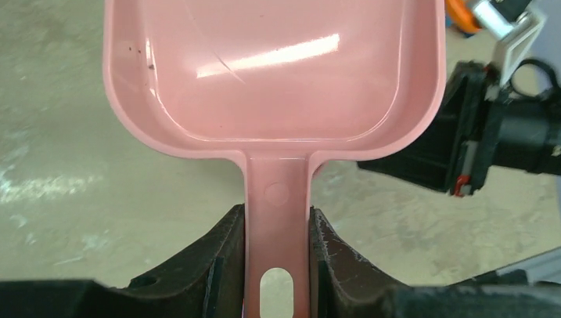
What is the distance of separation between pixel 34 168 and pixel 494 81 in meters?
0.451

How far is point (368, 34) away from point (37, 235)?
0.397 metres

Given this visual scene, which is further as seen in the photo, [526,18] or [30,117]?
[30,117]

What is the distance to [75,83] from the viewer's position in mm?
400

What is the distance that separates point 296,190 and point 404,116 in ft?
0.202

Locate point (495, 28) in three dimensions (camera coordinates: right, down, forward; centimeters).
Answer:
(15.1, -9.2, 22.6)

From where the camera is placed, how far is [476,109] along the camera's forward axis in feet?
0.783

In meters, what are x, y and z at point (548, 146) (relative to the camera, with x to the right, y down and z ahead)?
(0.193, -0.009, 0.230)

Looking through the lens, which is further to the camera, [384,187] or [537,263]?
[537,263]

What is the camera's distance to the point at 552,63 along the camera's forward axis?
694 millimetres

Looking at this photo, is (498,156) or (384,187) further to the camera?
(384,187)

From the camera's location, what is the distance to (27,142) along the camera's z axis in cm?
37.8

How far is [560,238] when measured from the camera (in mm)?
685

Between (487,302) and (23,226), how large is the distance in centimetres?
45.0

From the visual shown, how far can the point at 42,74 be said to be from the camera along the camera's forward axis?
1.278 ft

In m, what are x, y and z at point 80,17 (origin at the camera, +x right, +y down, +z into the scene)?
(-0.240, -0.169, 0.409)

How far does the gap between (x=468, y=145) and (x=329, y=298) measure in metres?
0.225

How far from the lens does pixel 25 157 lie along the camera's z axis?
0.376 metres

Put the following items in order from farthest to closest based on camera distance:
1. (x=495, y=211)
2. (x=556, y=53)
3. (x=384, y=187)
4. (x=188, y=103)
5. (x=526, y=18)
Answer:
(x=556, y=53) > (x=495, y=211) > (x=384, y=187) > (x=526, y=18) > (x=188, y=103)

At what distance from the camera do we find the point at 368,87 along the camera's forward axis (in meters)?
0.161

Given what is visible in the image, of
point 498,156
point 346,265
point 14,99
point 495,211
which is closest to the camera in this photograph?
point 346,265

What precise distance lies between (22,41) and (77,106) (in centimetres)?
9.0

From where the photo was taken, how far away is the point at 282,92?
163 mm
